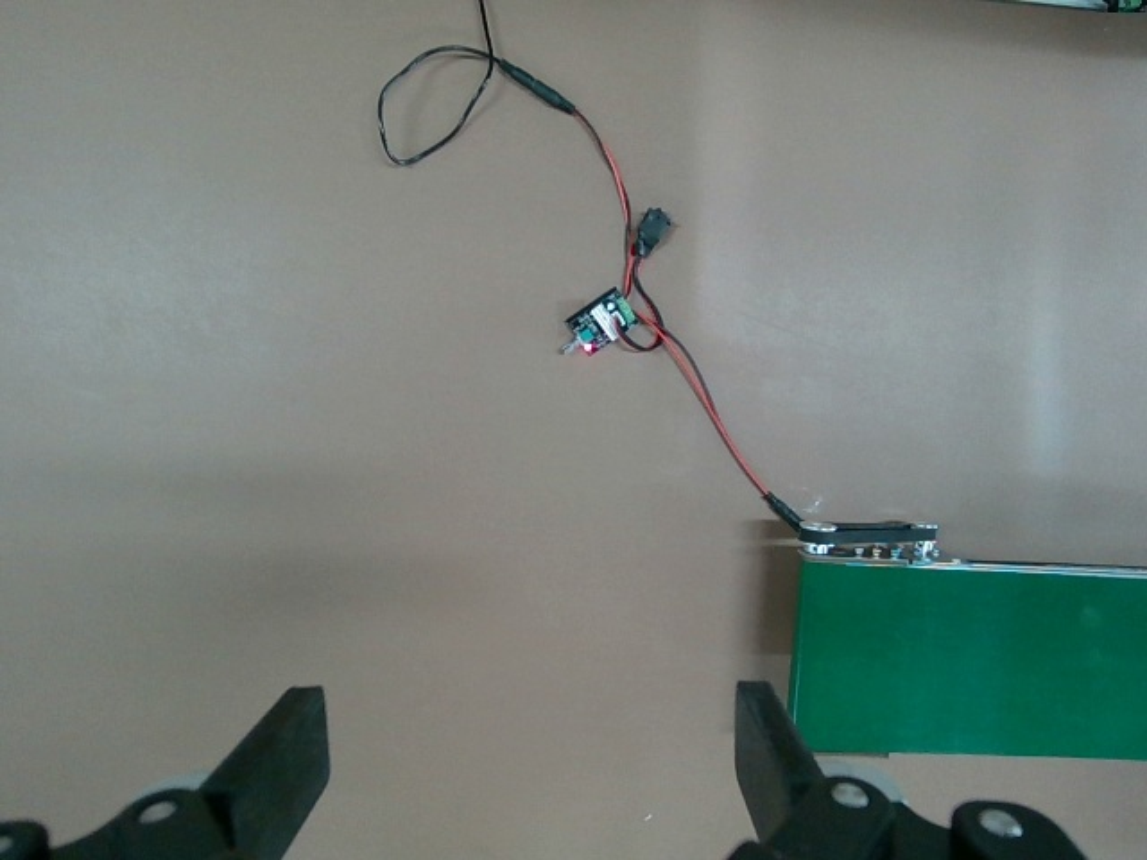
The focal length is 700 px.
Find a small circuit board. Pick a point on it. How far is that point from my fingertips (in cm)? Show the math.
Where the fingertips would meet: pixel (535, 700), depth ≈ 16.4 cm
Small circuit board: pixel (595, 326), depth ≈ 56.1 cm
Ahead = object depth - fingertip depth = 56.1 - 16.4 = 39.7 cm
Right of the fingertips ≈ 2.4 cm
Down from the fingertips ≈ -15.2 cm
Distance = √(ahead² + right² + down²) = √(39.7² + 2.4² + (-15.2)²) = 42.6 cm
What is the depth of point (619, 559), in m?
0.59
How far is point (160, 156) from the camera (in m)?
0.54
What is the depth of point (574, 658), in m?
0.59
